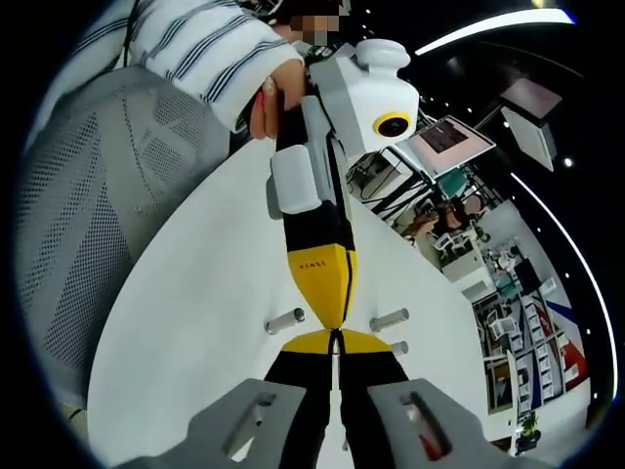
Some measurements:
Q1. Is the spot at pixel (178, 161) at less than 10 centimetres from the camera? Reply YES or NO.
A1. NO

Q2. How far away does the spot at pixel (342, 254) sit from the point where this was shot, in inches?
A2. 4.0 inches

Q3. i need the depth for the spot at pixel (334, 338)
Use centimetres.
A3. 10.3 centimetres

